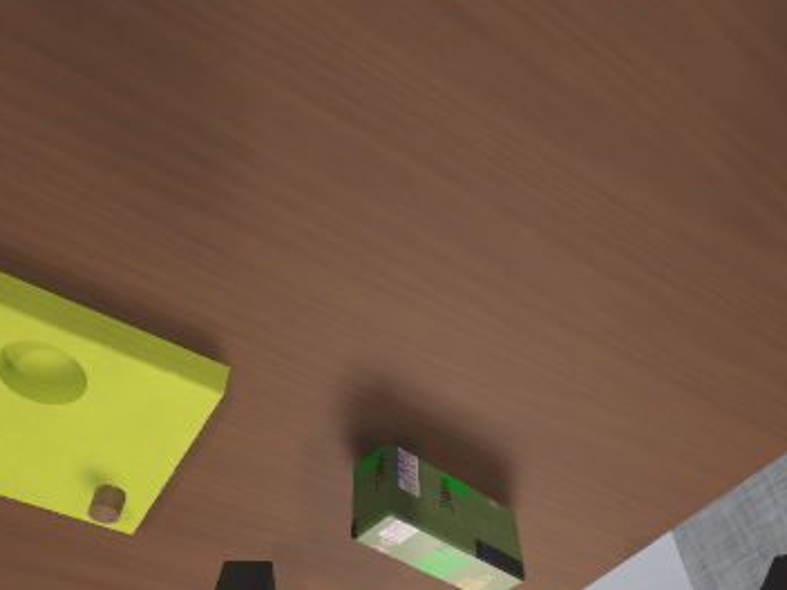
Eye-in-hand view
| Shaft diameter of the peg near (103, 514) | 0.8 centimetres |
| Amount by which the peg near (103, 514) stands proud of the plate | 0.7 centimetres |
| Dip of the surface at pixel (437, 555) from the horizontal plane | 0° |
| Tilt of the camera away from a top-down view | 36° |
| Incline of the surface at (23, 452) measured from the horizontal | 0° |
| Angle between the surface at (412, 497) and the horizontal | 90° |
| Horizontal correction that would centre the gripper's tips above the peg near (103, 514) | 10.8 centimetres |
